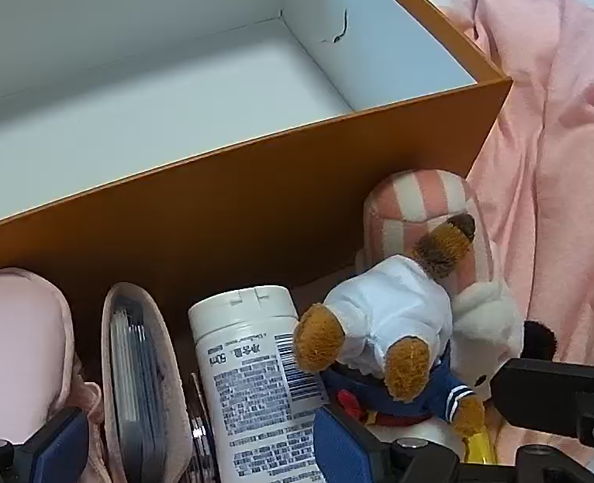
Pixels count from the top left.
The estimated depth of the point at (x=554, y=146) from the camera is 0.327 m.
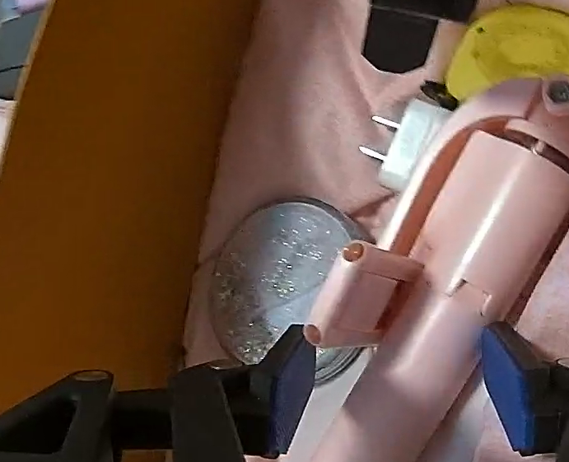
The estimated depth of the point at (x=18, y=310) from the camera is 0.180 m.
